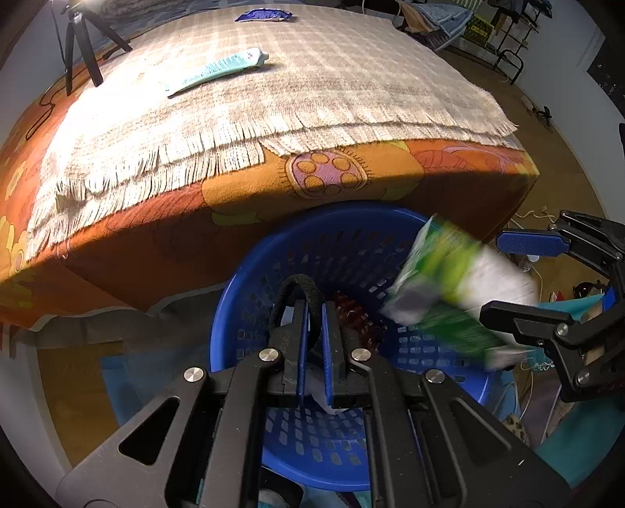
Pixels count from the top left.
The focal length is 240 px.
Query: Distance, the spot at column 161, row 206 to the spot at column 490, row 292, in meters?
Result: 0.21 meters
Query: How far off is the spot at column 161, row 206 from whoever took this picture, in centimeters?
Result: 13 centimeters
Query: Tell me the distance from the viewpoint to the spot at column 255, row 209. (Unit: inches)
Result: 6 inches
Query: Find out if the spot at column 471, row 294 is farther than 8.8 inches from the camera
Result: nope
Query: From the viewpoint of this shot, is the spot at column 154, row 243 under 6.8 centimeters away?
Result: nope
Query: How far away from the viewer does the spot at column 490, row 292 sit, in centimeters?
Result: 11 centimeters
